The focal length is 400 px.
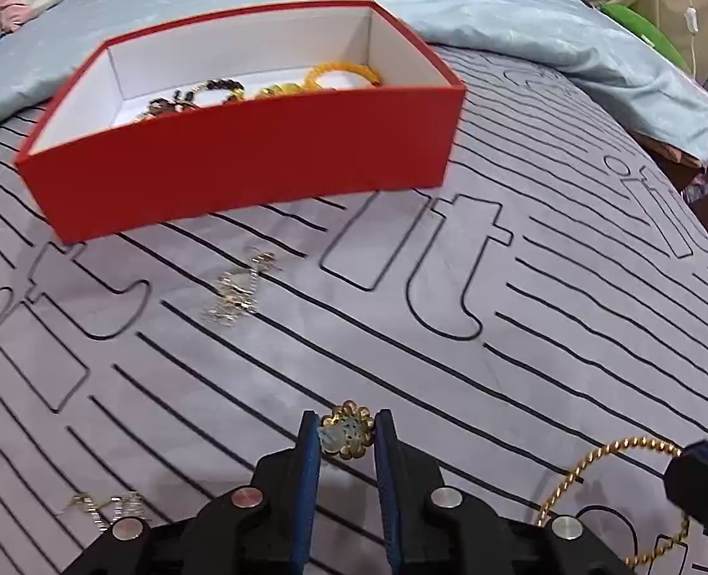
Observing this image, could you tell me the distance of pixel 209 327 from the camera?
0.165 meters

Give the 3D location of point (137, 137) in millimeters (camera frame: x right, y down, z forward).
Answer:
(-96, -69, 150)

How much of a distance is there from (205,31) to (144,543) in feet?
1.114

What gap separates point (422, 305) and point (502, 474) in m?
0.082

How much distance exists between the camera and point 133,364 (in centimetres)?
15.2

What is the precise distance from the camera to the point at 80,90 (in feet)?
0.670

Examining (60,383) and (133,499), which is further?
(60,383)

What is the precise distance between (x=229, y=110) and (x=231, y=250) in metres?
0.069

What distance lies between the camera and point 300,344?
0.164m

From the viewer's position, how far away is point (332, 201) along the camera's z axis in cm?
21.0

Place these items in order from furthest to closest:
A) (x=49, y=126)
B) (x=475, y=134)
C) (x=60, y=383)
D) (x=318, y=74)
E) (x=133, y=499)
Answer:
1. (x=318, y=74)
2. (x=475, y=134)
3. (x=49, y=126)
4. (x=60, y=383)
5. (x=133, y=499)

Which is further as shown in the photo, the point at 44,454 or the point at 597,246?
the point at 597,246

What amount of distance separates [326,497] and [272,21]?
332 mm

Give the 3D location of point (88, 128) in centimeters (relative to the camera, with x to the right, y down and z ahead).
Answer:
(-18.6, -11.7, 21.9)

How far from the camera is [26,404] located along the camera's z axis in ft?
0.440

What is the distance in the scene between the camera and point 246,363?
157 millimetres

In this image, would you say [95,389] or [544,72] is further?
[544,72]

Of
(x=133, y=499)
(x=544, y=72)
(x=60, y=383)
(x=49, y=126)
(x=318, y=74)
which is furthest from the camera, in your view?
(x=544, y=72)

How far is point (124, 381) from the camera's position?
14.8cm

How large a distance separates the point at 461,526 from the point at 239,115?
0.554 ft

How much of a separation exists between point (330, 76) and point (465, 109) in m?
0.113

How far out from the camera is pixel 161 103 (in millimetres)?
256

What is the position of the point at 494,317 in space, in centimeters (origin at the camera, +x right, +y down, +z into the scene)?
(6.5, 1.3, 17.6)
